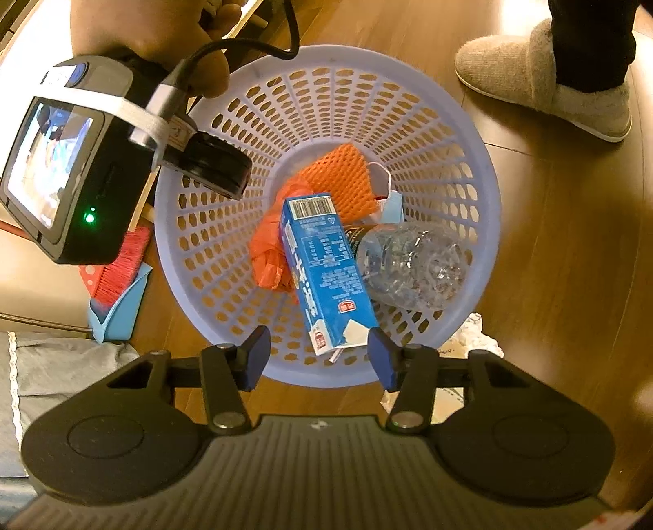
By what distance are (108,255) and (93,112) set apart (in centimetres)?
6.0

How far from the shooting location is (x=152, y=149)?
95 mm

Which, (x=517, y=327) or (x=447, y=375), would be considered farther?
(x=517, y=327)

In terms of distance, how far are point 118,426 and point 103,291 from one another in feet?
2.952

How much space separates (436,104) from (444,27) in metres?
0.419

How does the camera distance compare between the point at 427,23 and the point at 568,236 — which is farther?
the point at 427,23

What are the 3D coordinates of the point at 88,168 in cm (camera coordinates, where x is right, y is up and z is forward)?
(-8.3, 3.3, 8.1)

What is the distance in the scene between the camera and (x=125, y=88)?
0.080 metres

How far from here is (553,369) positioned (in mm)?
244

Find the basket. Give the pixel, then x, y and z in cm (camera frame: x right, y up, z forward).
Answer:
(486,171), at (11.0, 6.1, 17.9)

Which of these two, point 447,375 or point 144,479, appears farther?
point 447,375

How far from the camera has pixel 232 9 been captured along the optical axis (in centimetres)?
12.3

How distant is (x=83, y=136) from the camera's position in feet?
0.265

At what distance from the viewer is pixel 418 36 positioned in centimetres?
43.1

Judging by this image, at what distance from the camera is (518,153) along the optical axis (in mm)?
309

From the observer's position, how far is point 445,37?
397mm

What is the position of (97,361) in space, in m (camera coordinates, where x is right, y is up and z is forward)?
(-0.580, -0.255, 0.599)

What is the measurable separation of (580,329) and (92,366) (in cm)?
94.6
